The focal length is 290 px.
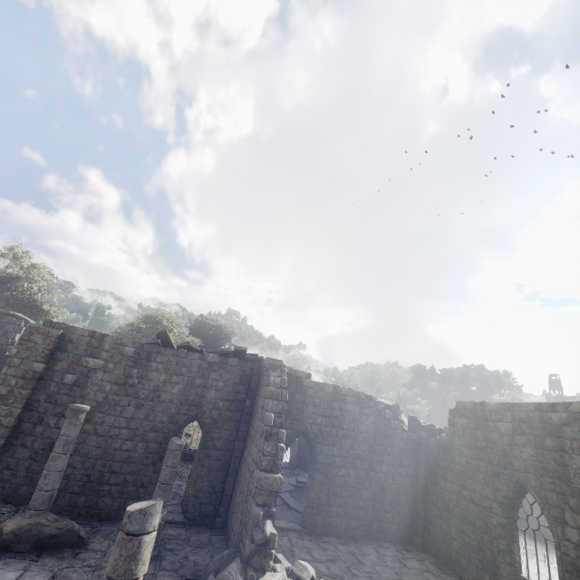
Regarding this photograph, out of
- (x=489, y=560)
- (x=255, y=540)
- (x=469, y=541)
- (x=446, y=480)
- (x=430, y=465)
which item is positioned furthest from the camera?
(x=430, y=465)

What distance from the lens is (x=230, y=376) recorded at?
14.4 metres

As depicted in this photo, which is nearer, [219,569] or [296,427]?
[219,569]

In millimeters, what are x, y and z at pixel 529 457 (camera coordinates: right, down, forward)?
(8724, 6085, 10555)

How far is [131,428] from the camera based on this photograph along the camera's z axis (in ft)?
41.4

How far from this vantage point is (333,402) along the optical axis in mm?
15297

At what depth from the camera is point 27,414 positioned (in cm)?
1180

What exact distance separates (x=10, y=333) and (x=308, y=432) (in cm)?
1916

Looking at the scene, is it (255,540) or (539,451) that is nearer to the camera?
(255,540)

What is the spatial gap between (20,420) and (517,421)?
19709 mm

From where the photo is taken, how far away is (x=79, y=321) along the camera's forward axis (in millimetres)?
73438

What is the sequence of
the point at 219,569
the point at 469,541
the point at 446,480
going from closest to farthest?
the point at 219,569 < the point at 469,541 < the point at 446,480

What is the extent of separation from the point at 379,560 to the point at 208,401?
31.8 feet

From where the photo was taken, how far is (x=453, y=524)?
1273cm

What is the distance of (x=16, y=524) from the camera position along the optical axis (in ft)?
28.0

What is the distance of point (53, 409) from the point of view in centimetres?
1207

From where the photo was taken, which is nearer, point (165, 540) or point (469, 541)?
point (165, 540)

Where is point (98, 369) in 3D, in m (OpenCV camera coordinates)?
(-8.59, 3.55, 12.99)

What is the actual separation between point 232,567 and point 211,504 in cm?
586

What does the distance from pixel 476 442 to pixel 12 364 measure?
65.3 ft

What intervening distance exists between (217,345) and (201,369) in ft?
84.1

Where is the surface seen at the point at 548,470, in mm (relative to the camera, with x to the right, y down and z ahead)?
(8838, 6176, 9906)

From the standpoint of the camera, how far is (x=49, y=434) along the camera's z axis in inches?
464
